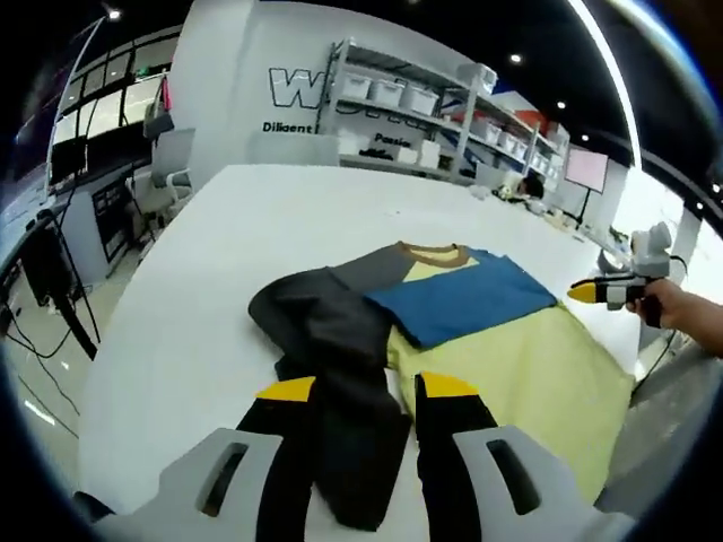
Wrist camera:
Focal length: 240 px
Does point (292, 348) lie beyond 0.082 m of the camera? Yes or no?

yes

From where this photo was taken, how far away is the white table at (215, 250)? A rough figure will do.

0.27 m

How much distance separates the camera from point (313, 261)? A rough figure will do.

0.31 m

